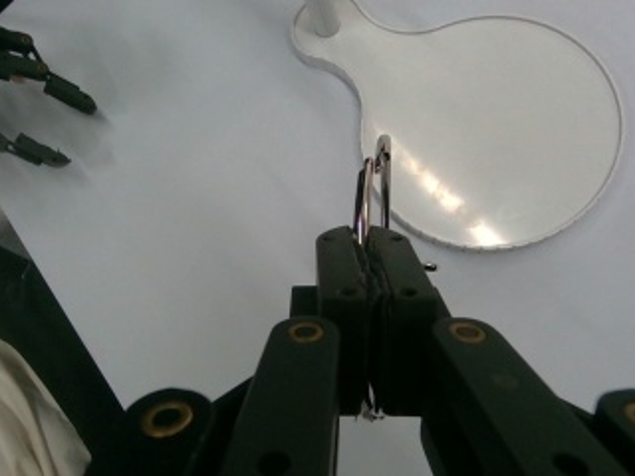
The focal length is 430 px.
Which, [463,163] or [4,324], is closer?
[463,163]

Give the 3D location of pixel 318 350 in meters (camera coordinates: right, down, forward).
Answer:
(0.000, 0.018, 0.068)

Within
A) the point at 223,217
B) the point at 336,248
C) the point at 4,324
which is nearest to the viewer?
the point at 336,248

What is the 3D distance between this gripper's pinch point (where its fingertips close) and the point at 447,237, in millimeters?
190

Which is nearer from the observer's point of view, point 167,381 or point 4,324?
point 167,381

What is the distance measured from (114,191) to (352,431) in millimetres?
274

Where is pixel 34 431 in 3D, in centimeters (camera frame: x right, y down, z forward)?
(-26.3, 18.0, 40.1)

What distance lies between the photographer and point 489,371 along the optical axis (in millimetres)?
62

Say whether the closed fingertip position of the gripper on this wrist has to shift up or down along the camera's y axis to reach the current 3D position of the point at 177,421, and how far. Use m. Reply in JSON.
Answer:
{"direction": "down", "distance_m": 0.017}

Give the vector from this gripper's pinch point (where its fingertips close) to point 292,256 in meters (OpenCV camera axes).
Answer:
(-0.029, 0.008, 0.212)

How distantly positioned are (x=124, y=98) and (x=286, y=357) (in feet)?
1.271

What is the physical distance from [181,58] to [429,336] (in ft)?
1.231

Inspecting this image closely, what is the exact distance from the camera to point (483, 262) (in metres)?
0.290

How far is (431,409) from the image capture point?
0.250ft

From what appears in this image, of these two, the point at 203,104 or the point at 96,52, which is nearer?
the point at 203,104

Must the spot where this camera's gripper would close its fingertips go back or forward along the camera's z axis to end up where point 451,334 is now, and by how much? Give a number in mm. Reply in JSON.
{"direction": "back", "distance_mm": 40}

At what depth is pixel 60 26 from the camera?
41.6cm

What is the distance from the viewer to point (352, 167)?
324 mm

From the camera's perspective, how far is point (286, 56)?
0.353m

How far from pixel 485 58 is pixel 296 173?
0.159m

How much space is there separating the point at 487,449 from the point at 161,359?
32.4 cm

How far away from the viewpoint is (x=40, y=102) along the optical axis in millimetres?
406

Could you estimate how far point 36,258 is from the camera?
37.9 cm

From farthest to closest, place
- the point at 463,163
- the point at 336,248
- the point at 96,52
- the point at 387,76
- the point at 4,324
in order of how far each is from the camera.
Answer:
the point at 4,324
the point at 96,52
the point at 387,76
the point at 463,163
the point at 336,248

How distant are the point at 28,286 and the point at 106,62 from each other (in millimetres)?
269

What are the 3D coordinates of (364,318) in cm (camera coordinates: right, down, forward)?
(0.9, 1.5, 8.1)

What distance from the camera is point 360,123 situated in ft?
1.075
